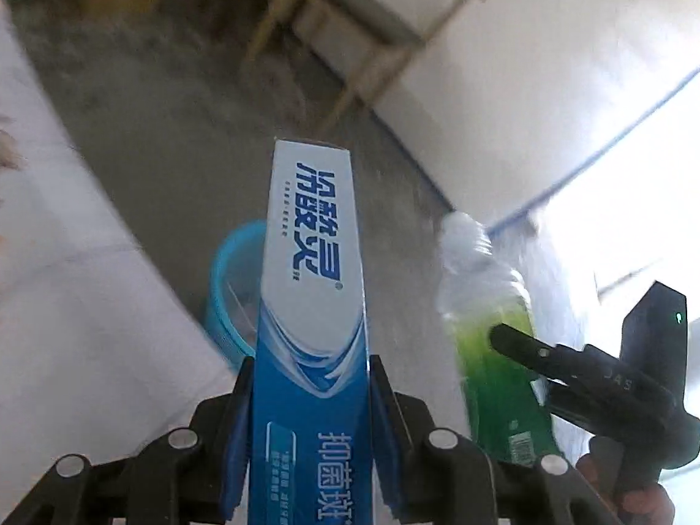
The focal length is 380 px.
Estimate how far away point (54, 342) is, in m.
0.145
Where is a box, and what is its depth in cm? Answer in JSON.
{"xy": [310, 522], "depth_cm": 8.1}
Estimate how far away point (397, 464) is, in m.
0.074
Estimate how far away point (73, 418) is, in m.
0.135
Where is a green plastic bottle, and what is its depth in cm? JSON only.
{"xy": [481, 293], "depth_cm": 24.6}
